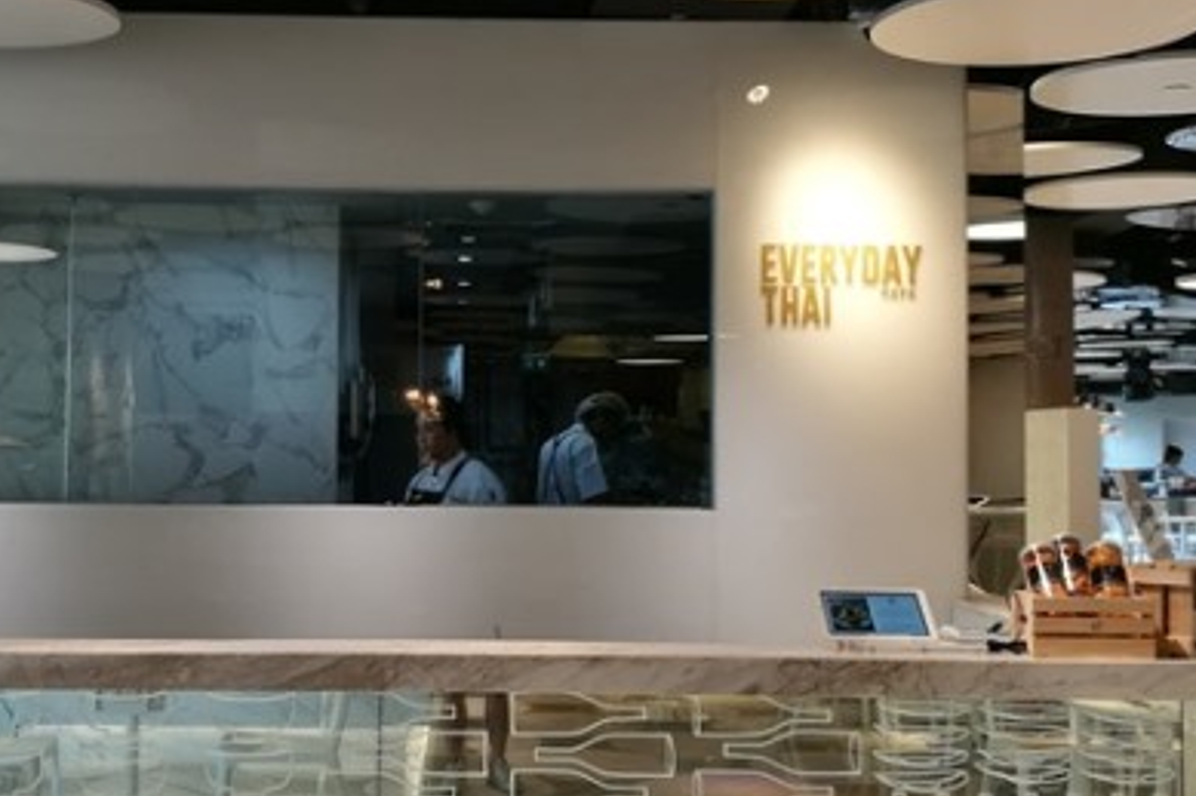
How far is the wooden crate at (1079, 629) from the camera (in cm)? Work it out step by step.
Endpoints: (1013, 621), (1163, 626)
Actual size ≈ 33.9 cm
Size in the image = √((1163 - 1013)² + (626 - 621)²) = 150 px
Focal length ≈ 1730 px
Distance from the camera = focal length · actual size / size in the image = 1730 · 33.9 / 150 = 391.0 cm
